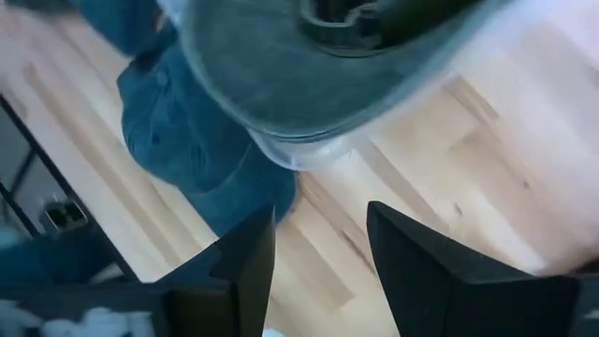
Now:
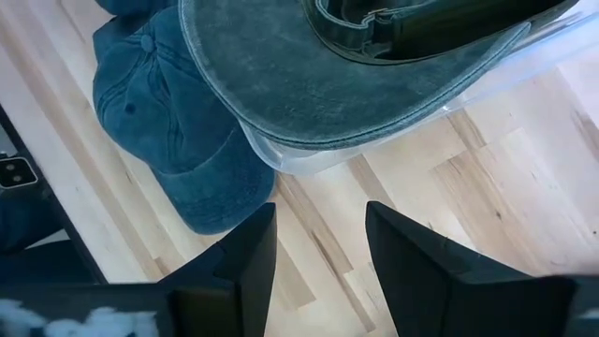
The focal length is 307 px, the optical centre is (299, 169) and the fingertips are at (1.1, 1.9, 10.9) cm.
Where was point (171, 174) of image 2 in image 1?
[200, 194]
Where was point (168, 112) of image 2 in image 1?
[189, 138]
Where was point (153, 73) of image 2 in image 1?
[171, 104]
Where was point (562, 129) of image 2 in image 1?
[573, 84]
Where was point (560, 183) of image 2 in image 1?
[583, 141]
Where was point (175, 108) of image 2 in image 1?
[194, 132]
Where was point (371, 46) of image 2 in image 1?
[361, 40]
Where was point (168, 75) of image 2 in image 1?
[183, 103]
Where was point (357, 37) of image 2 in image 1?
[346, 35]
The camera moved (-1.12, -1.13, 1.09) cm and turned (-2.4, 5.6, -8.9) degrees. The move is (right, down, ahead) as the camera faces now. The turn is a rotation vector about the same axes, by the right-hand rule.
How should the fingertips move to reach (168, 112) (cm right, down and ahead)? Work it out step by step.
Same point in image 1: (189, 138)
Lens distortion: small
With the camera's turn undone = (189, 138) rotated by (2.4, -5.6, 8.9) degrees = (161, 104)
Parallax in y = 104 - 112 = -8 px, too small to triangulate
Estimated depth ≈ 29.0 cm
Right of the camera = (x - centre x) × depth / focal length = (168 - 299) × 29.0 / 307 = -12.4 cm
Down from the camera = (y - centre y) × depth / focal length = (112 - 169) × 29.0 / 307 = -5.4 cm
From the fingertips = (right, down, depth) - fingertips = (-12.4, -5.4, 29.0) - (1.1, 1.9, 10.9) = (-13.5, -7.3, 18.1) cm
Between the fingers? no
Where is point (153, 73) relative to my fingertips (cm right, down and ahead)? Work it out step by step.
Same point in image 1: (171, 104)
Lens distortion: small
With the camera's turn undone = (171, 104) rotated by (2.4, -5.6, 8.9) degrees = (146, 65)
Parallax in y = 65 - 73 = -8 px, too small to triangulate
Estimated depth ≈ 28.5 cm
Right of the camera ≈ -13.7 cm
Down from the camera ≈ -9.0 cm
From the fingertips = (right, down, depth) - fingertips = (-13.7, -9.0, 28.5) - (1.1, 1.9, 10.9) = (-14.8, -10.9, 17.6) cm
Between the fingers? no
